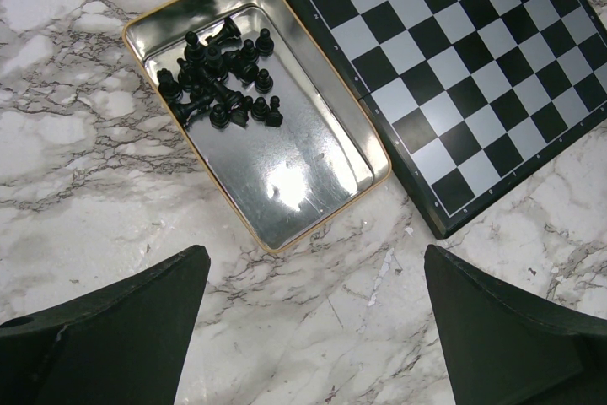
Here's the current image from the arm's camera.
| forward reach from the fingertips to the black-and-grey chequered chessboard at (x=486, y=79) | 228 mm |
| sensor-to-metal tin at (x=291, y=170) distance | 309 mm |
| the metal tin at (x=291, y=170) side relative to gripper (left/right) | Left |
